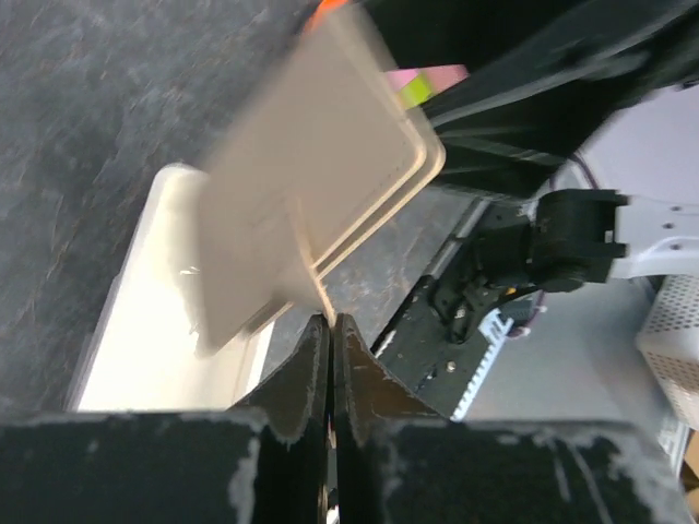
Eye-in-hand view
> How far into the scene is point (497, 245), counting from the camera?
Around 49.2 centimetres
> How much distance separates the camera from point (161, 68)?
Around 34.5 centimetres
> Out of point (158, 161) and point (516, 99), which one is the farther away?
Point (158, 161)
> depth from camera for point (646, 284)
Around 77.0 centimetres
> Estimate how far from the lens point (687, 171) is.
Around 65.3 centimetres
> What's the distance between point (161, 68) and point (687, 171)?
Around 67.7 centimetres
